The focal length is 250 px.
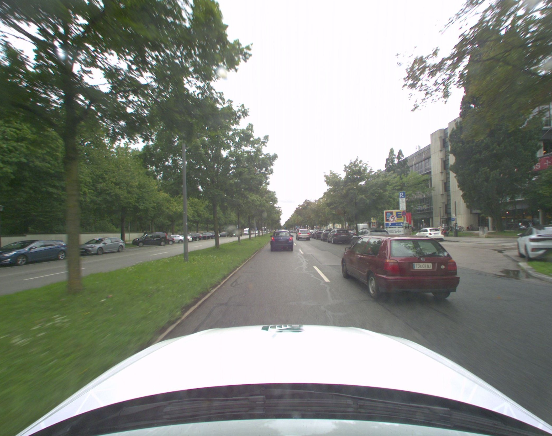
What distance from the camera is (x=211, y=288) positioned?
20.2ft

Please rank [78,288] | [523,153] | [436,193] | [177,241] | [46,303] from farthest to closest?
[436,193], [177,241], [523,153], [78,288], [46,303]

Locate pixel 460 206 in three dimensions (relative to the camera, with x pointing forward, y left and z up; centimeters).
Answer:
(4521, -3295, 198)

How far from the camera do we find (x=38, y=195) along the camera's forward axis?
2629 cm

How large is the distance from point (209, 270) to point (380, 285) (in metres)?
5.31

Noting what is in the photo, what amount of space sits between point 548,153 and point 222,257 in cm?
4374

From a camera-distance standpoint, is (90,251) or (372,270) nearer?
(372,270)

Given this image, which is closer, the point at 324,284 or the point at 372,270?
the point at 372,270

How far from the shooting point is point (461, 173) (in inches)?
1169

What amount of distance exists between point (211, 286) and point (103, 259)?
15.3 metres

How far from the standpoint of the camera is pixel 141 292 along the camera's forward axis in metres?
5.14

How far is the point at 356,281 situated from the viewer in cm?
741

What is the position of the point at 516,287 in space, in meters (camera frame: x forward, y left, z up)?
(6.49, -6.25, -1.78)

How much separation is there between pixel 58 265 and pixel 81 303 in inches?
536

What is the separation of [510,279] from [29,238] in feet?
147

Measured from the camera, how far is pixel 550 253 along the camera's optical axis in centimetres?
963

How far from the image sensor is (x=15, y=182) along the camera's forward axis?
16.7 m

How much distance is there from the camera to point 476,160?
28433 mm

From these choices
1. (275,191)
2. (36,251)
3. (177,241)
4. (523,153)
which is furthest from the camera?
(275,191)

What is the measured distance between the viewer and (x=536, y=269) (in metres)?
8.64

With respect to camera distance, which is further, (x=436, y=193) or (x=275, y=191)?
(x=436, y=193)

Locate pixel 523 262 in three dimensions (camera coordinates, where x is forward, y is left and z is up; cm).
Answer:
(1020, -1010, -181)

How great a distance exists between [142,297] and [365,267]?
4.81 m
